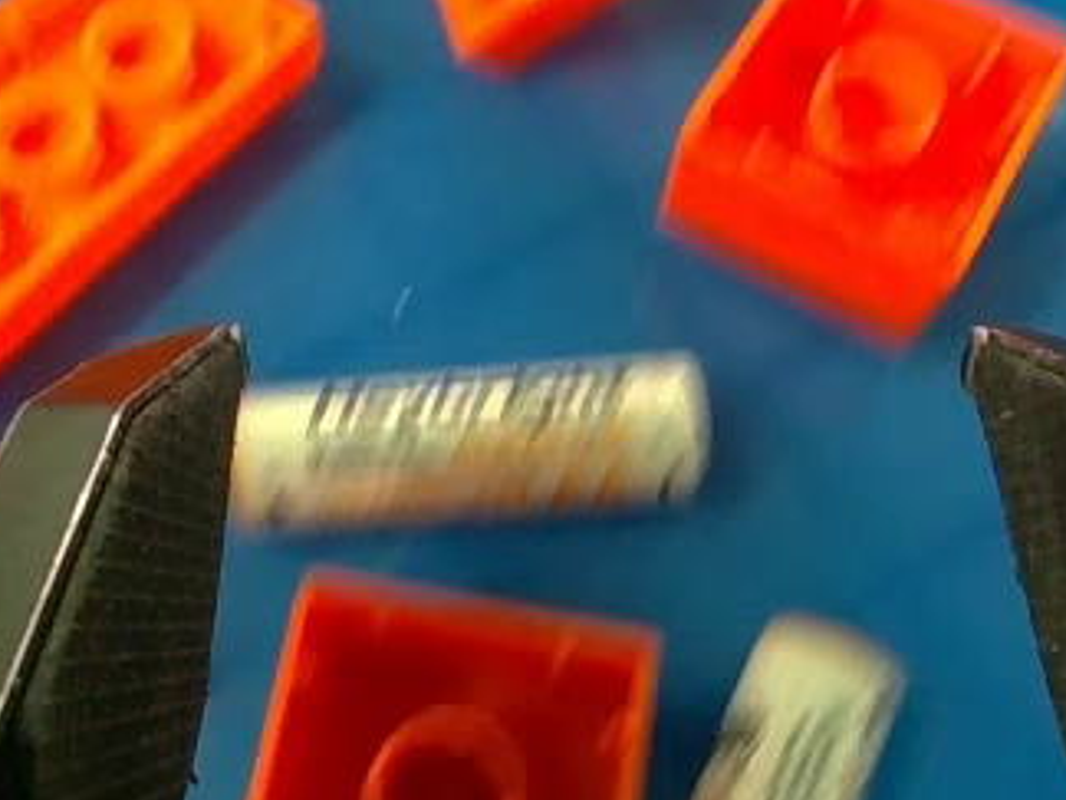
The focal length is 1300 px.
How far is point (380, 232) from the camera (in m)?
0.153
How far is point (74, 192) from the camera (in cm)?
14.7
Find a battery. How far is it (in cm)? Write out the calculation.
Position in the image: (472, 436)
Edges: (463, 371), (474, 519)
Size in the image = sqrt((474 - 463)**2 + (519 - 371)**2) = 148 px
Real size ~ 1.5 cm
Depth = focal length * real size / size in the image = 1300 * 1.5 / 148 = 13.2 cm
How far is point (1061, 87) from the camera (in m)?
0.152
